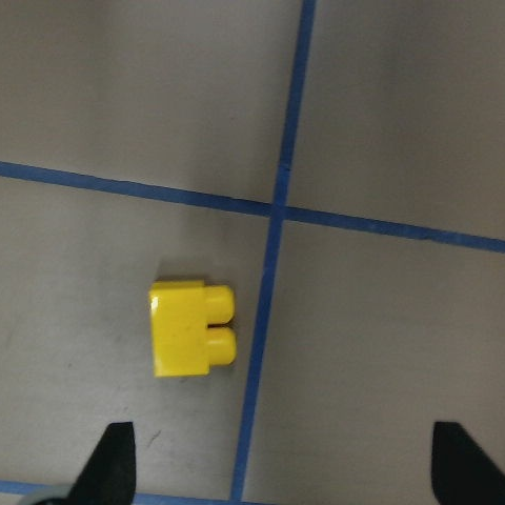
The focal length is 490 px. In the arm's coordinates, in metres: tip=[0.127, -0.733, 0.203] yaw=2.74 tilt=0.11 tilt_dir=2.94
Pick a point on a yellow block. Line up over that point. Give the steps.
Yellow block: at (186, 307)
Going straight down, the gripper lands at: (238, 306)
Offset right in the picture ≈ -0.038 m
Offset up in the picture ≈ 0.007 m
Picture right, in the arm's axes = (cos(yaw), sin(yaw)) = (cos(2.74), sin(2.74)) = (-0.920, 0.391)
Picture up, in the arm's axes = (-sin(yaw), cos(yaw)) = (-0.391, -0.920)
Move = offset right × picture right + offset up × picture up = -0.038 × (-0.920, 0.391) + 0.007 × (-0.391, -0.920) = (0.032, -0.021) m
New position = tip + move = (0.127, -0.733) + (0.032, -0.021) = (0.159, -0.754) m
Distance to move = √(0.032² + (-0.021)²) = 0.038 m
Lined up before moving (within 0.02 m)? 0.038 ≥ 0.02, so no
